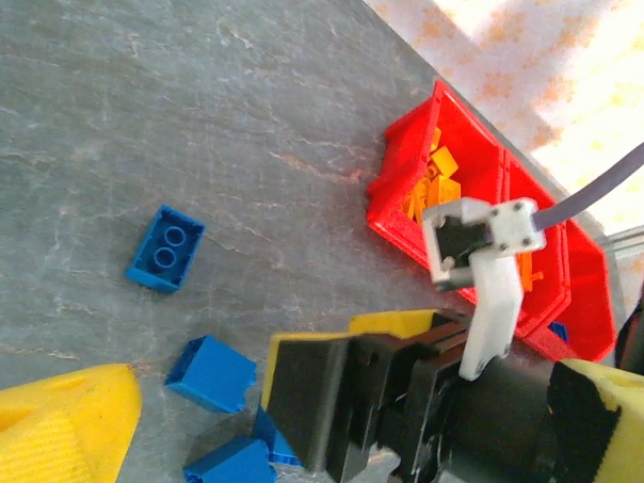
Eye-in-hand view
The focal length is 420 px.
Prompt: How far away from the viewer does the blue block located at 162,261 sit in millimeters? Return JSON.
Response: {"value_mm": 269}

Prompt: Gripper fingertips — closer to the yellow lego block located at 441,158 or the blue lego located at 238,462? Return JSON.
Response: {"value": "blue lego"}

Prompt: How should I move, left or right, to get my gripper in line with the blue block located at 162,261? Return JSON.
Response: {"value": "left"}

